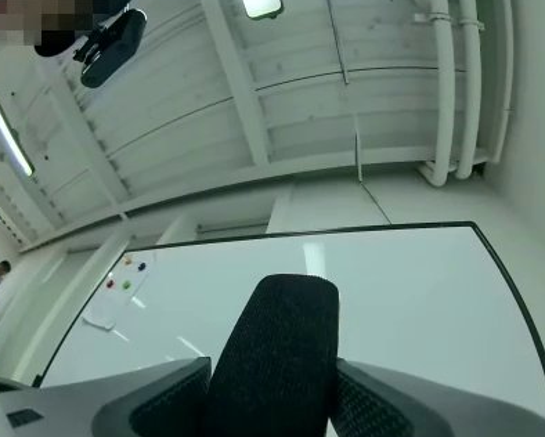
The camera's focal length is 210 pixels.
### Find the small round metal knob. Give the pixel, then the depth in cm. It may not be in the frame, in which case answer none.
none

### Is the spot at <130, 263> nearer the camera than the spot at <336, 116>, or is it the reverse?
the spot at <130, 263>

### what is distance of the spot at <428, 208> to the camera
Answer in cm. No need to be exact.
103 cm

